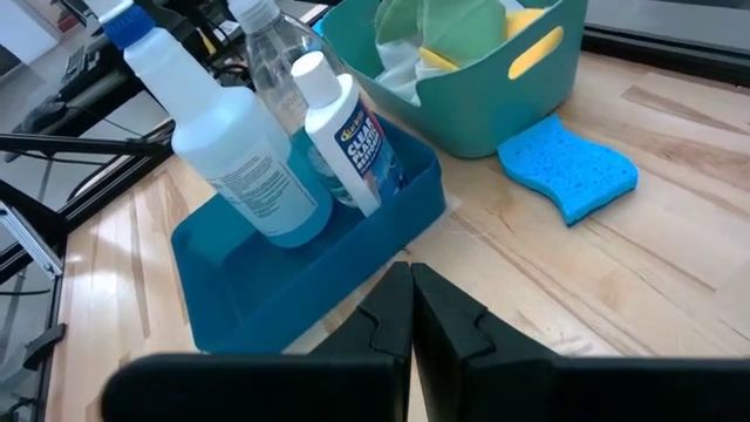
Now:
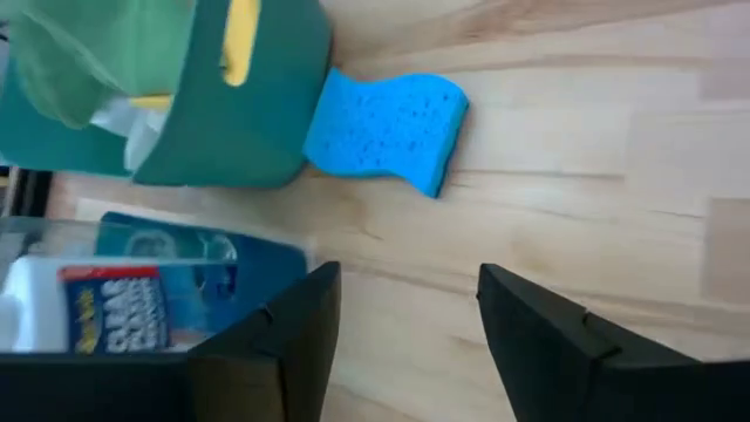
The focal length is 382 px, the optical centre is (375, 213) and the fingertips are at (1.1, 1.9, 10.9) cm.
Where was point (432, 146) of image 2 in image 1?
[593, 193]
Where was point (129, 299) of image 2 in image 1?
[369, 135]
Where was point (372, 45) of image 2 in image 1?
[592, 120]
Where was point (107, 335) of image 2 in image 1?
[353, 140]
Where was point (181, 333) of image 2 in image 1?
[370, 175]
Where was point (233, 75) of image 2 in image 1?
[512, 73]
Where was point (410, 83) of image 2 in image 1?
[604, 152]
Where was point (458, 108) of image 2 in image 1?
[628, 183]
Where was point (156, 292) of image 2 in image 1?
[378, 144]
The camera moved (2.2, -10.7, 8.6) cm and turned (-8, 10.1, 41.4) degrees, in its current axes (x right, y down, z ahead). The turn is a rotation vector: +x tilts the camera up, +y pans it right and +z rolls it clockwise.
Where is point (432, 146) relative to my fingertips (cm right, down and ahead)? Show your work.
Same point in image 1: (593, 193)
Lens distortion: small
Corrected for the turn = (593, 193) rotated by (8, -10.1, -41.4) degrees = (441, 33)
Disparity in y = 33 − 146 = -113 px
Pixels from centre = 33 − 213 = -180 px
Depth = (focal length × move down − pixels from centre × move ahead) / disparity = (382 × (-10.7) − (-180) × 8.6) / (-113) = (-4087.4 − (-1548)) / (-113) = -2539.4 / (-113) = 22.5 cm
Right of the camera = (x − centre x) × depth / focal length = (432 − 375) × 22.5 / 382 = 3.4 cm
Down from the camera = (y − centre y) × depth / focal length = (146 − 213) × 22.5 / 382 = -3.9 cm
Offset = (right, down, depth) − fingertips = (3.4, -3.9, 22.5) − (1.1, 1.9, 10.9) = (2.3, -5.8, 11.6) cm
Between the fingers? no
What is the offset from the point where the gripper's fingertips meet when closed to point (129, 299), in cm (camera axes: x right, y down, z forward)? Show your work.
Same point in image 1: (369, 135)
Lens distortion: small
Corrected for the turn = (369, 135) rotated by (8, -10.1, -41.4) degrees = (232, 129)
Disparity in y = 129 − 299 = -170 px
Pixels from centre = 129 − 213 = -84 px
Depth = (focal length × move down − pixels from centre × move ahead) / disparity = (382 × (-10.7) − (-84) × 8.6) / (-170) = (-4087.4 − (-722.4)) / (-170) = -3365 / (-170) = 19.8 cm
Right of the camera ≈ -12.9 cm
Down from the camera ≈ 4.5 cm
Offset = (right, down, depth) − fingertips = (-12.9, 4.5, 19.8) − (1.1, 1.9, 10.9) = (-14.0, 2.6, 8.9) cm
Between the fingers? no
